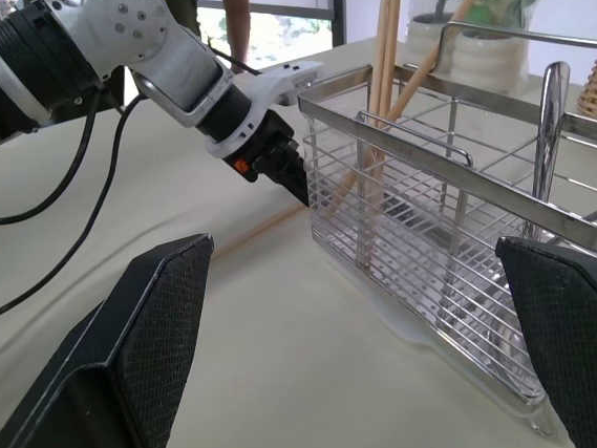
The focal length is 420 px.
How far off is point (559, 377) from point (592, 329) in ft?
0.047

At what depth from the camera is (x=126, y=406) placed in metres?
0.060

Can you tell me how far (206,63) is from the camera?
307mm

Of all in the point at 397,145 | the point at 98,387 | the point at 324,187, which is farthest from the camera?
the point at 324,187

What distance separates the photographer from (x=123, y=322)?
62mm

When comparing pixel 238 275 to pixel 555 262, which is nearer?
pixel 555 262

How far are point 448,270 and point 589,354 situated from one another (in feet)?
0.506

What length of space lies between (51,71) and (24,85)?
0.018m

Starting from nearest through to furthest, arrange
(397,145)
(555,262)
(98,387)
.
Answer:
(98,387) < (555,262) < (397,145)

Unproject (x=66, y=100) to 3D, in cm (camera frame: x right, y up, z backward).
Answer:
(-15.4, 8.2, -26.9)

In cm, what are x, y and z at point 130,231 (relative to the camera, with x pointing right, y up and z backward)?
(-16.4, -0.7, -40.1)

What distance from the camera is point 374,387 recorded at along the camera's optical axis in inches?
10.17

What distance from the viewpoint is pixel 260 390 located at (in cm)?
26.0

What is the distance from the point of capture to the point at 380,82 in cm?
31.0

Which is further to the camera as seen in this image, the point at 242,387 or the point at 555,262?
the point at 242,387

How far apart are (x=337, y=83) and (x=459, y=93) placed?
79 millimetres

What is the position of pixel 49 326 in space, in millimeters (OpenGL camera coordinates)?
(-191, -79, -314)

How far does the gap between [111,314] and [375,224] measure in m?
0.234

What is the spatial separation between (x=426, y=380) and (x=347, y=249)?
11.5 centimetres

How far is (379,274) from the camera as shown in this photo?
1.033 ft

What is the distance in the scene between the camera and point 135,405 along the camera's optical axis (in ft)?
0.202

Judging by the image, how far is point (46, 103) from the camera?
26.0 cm

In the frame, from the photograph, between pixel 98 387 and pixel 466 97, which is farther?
pixel 466 97
